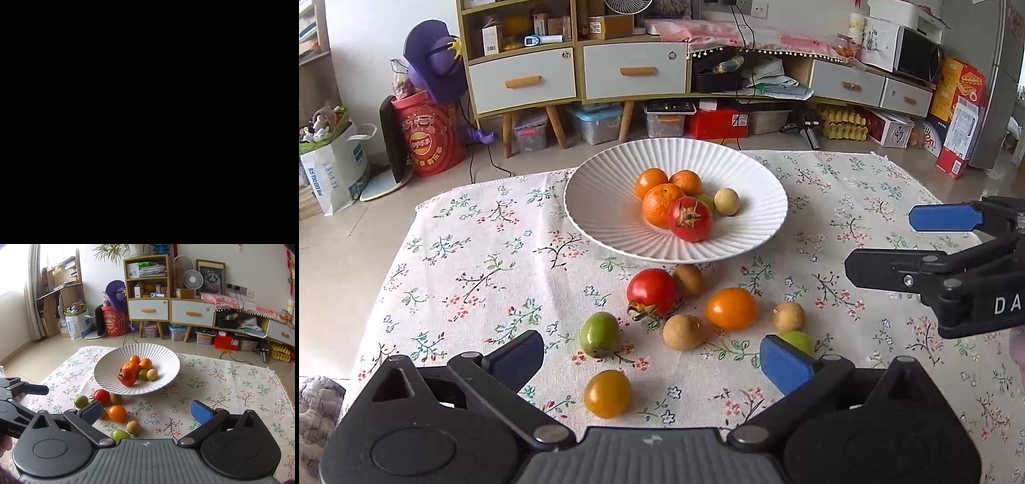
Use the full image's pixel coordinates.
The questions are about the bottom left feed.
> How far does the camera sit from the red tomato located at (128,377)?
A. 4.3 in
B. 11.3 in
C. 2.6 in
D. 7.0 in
B
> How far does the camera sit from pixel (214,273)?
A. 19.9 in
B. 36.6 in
B
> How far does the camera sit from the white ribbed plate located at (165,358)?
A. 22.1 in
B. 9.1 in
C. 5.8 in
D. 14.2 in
D
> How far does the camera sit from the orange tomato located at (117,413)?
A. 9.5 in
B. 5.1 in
A
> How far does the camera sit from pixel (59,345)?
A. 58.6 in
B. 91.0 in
A
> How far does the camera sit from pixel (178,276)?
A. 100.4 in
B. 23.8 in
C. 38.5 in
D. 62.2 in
C
